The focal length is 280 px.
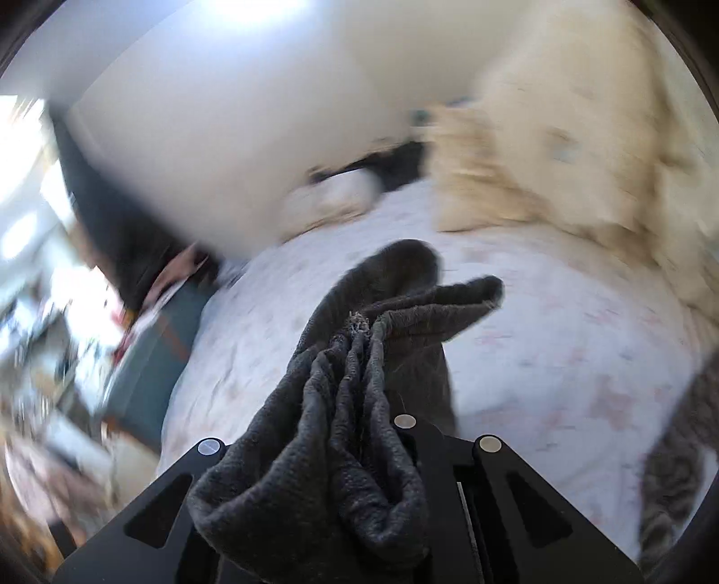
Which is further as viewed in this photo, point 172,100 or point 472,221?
point 172,100

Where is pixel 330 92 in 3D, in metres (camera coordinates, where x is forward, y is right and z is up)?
(1.292, -0.110, 1.216)

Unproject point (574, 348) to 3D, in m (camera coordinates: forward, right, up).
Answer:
(0.235, 0.257, -0.057)

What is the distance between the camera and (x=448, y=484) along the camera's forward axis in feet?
0.164

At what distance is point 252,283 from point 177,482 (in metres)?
1.098

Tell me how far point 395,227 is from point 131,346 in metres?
0.877

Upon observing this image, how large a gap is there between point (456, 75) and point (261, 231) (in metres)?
1.335

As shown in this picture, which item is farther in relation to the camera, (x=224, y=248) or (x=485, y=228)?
(x=224, y=248)

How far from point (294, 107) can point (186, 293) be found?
1.178m

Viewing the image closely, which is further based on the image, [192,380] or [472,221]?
[192,380]

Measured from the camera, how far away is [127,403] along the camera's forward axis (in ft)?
1.621

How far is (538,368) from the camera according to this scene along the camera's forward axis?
25.4 centimetres

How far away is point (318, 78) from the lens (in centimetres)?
123.7

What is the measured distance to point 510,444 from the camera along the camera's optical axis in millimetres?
221

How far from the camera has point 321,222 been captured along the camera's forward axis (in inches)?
45.76

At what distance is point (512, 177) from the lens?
36.9 cm

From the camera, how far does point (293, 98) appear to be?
4.148 ft
